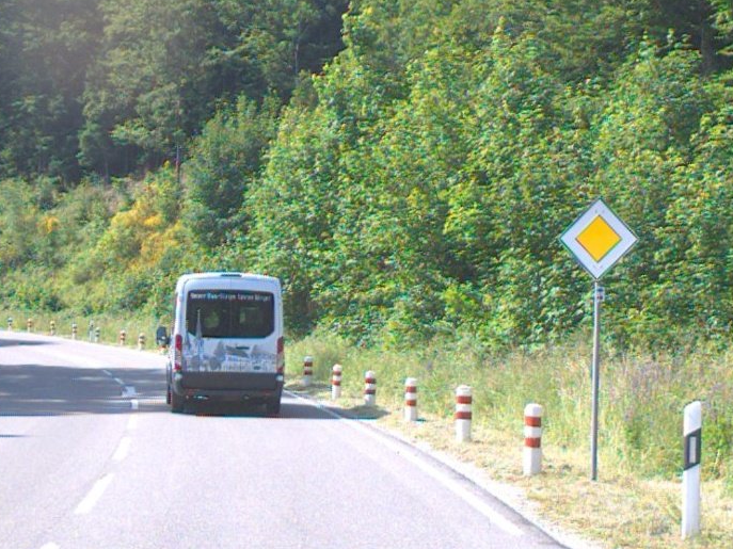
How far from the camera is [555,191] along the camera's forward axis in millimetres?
34842

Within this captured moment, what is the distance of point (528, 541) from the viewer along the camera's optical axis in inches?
495

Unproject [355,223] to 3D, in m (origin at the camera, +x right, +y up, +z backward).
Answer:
(-0.30, 1.44, -51.05)

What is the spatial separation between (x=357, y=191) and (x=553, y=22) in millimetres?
11175

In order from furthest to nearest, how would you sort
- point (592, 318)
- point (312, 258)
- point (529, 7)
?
1. point (529, 7)
2. point (312, 258)
3. point (592, 318)

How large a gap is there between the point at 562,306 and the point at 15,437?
1320 centimetres

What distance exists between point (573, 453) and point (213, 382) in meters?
9.60

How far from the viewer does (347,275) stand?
50.4 metres

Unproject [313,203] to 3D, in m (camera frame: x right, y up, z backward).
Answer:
(-1.77, 2.24, -56.90)

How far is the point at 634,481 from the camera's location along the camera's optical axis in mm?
16534

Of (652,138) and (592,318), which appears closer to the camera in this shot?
(592,318)

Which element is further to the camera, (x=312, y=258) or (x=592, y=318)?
(x=312, y=258)

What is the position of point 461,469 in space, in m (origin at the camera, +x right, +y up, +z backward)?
(1.05, -2.05, -18.90)

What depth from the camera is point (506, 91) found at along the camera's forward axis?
42.3m

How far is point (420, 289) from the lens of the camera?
4193 cm

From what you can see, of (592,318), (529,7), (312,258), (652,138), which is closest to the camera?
(592,318)

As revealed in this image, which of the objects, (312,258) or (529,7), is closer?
(312,258)

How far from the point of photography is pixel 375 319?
50158 mm

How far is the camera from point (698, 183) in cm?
3399

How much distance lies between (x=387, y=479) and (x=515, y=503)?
9.36 ft

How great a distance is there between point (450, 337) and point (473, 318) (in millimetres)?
1768

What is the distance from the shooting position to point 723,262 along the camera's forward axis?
2817 cm

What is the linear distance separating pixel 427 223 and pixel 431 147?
202cm
